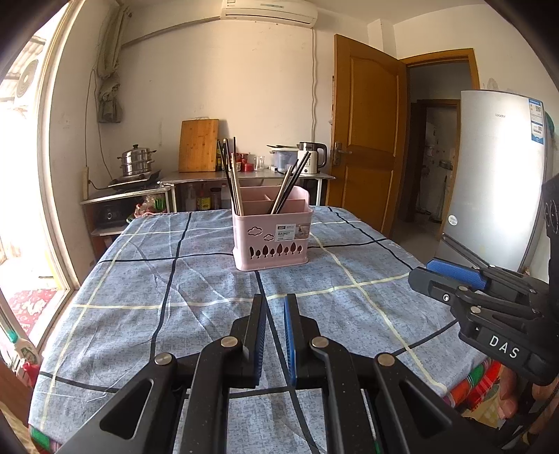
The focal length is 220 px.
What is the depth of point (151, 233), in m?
0.538
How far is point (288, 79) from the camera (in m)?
1.447
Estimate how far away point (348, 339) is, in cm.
26.3
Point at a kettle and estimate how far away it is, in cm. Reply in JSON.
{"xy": [313, 164], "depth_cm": 139.3}
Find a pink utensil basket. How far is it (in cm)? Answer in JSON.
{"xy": [266, 240], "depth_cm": 39.7}
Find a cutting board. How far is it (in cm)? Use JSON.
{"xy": [198, 134], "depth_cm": 146.8}
